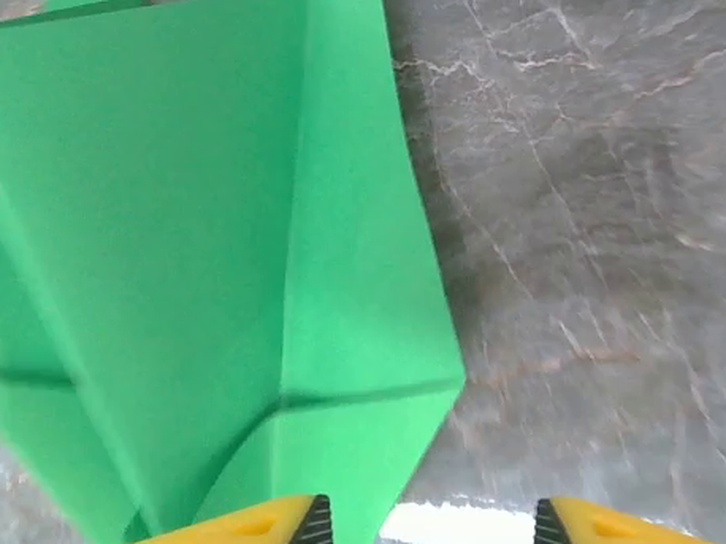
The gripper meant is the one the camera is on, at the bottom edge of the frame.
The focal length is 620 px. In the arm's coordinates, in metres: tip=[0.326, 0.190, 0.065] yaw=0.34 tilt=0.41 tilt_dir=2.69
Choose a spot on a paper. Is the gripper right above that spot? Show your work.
Paper: pixel (205, 330)
Where the gripper would land: (499, 408)
Offset right in the picture ≈ -0.058 m
Offset up in the picture ≈ 0.020 m
Picture right, in the arm's axes = (cos(yaw), sin(yaw)) = (cos(0.34), sin(0.34)) = (0.943, 0.333)
Picture up, in the arm's axes = (-sin(yaw), cos(yaw)) = (-0.333, 0.943)
Move = offset right · picture right + offset up · picture up = -0.058 · (0.943, 0.333) + 0.020 · (-0.333, 0.943) = (-0.061, 0.000) m
Goal = tip + move = (0.326, 0.190) + (-0.061, 0.000) = (0.265, 0.190) m
Length of the move = √((-0.061)² + 0.000²) = 0.061 m
Lined up (within 0.02 m)? 0.061 ≥ 0.02, so no
